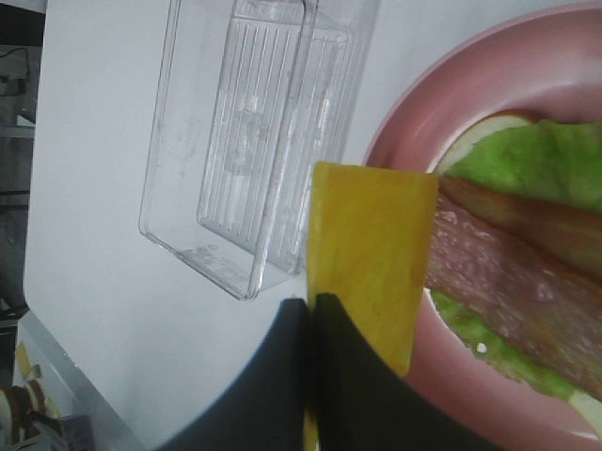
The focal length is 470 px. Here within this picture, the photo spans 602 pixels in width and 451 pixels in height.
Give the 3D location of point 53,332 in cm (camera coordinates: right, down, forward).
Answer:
(-31.7, 15.9, 60.6)

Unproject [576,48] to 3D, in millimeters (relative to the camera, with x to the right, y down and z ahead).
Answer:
(120, -70, 207)

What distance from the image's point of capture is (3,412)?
1.172 metres

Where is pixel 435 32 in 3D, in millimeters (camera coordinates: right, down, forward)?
(74, -97, 262)

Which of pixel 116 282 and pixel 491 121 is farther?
pixel 116 282

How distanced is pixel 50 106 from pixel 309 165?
1.387 ft

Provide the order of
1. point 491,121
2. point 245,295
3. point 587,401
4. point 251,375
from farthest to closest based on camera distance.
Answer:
point 245,295
point 491,121
point 587,401
point 251,375

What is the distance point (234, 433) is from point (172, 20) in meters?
0.335

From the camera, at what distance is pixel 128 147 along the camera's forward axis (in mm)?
472

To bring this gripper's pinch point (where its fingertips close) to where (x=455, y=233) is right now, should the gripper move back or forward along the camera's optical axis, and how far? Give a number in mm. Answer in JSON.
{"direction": "forward", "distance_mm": 104}

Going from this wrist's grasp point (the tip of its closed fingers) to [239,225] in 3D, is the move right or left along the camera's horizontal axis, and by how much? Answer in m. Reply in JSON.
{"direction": "left", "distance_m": 0.049}

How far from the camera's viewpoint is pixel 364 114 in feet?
0.961

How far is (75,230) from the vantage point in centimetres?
55.3

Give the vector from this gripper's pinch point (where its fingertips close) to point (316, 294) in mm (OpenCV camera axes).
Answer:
(4, -7, 9)

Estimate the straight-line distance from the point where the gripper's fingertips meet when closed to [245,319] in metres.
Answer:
0.261

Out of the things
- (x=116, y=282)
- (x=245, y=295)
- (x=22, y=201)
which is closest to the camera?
(x=245, y=295)

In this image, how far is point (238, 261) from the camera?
34.4 cm

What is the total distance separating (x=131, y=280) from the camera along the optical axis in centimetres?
47.8

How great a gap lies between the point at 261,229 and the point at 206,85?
0.523 feet

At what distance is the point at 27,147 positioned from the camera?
243.7 centimetres

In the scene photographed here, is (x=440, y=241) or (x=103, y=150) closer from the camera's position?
(x=440, y=241)

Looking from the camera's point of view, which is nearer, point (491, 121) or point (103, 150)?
point (491, 121)

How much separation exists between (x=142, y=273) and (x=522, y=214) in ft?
1.201

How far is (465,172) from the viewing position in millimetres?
228

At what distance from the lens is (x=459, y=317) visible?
229 mm

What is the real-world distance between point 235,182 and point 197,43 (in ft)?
0.399

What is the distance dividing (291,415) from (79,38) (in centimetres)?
56.6
